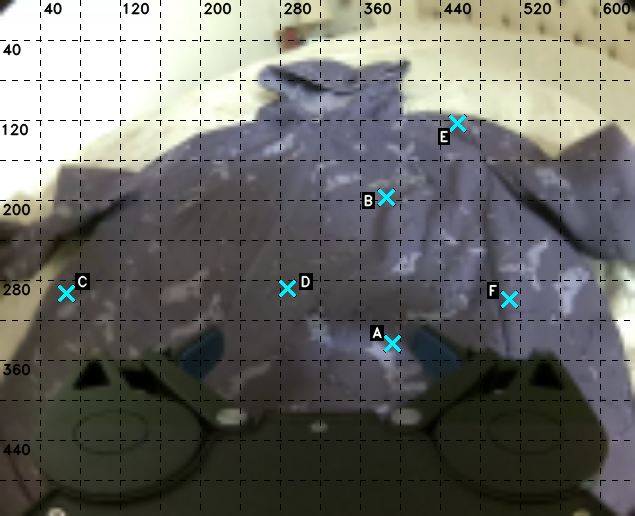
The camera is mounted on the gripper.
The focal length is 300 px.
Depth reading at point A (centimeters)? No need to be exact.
13 cm.
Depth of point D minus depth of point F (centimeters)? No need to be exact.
4 cm.
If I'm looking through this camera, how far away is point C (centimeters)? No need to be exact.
19 cm.
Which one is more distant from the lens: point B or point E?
Point E.
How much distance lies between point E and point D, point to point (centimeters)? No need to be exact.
24 cm.
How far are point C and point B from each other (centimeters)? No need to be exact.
28 cm.
